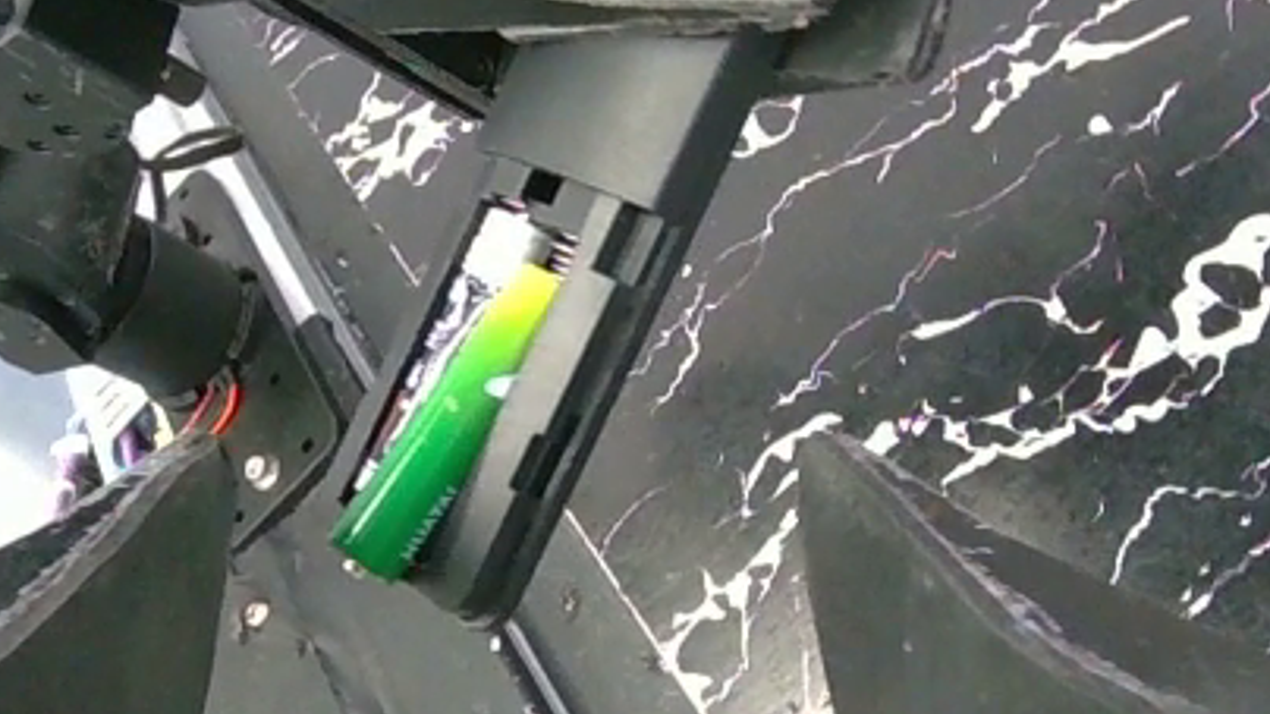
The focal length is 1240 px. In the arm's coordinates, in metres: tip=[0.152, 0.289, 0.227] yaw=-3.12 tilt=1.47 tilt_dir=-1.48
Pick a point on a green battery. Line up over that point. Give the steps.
Green battery: pixel (454, 407)
Going straight down, the gripper lands at: (519, 469)
Gap right in the picture ≈ -0.006 m
Gap up in the picture ≈ 0.008 m
Picture right, in the arm's axes = (cos(yaw), sin(yaw)) = (cos(-3.12), sin(-3.12)) = (-1.000, -0.022)
Picture up, in the arm's axes = (-sin(yaw), cos(yaw)) = (0.022, -1.000)
Move = gap right × picture right + gap up × picture up = -0.006 × (-1.000, -0.022) + 0.008 × (0.022, -1.000) = (0.006, -0.008) m
Target = tip + move = (0.152, 0.289) + (0.006, -0.008) = (0.158, 0.281) m
Distance to move = √(0.006² + (-0.008)²) = 0.010 m
Lined up to begin with (within 0.02 m)? 0.010 < 0.02, so yes
